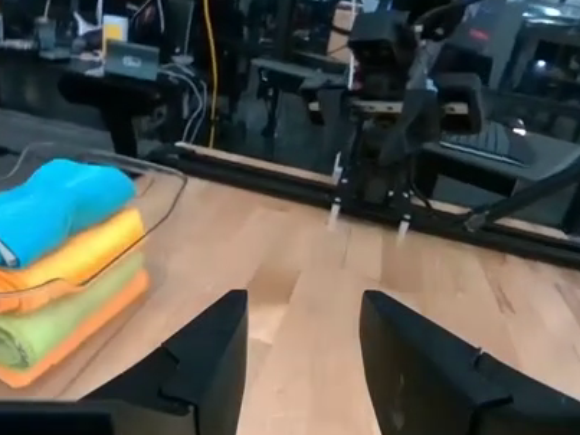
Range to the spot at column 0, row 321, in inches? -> I'd say 11.3 in.
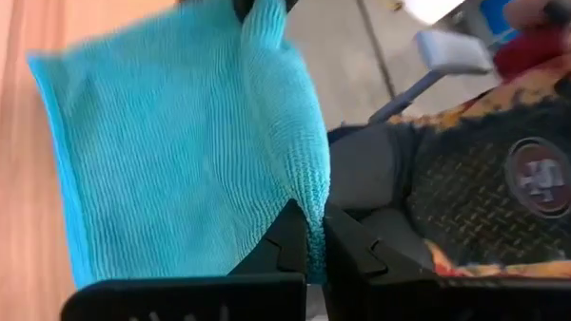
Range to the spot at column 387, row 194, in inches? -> I'd say 27.2 in.
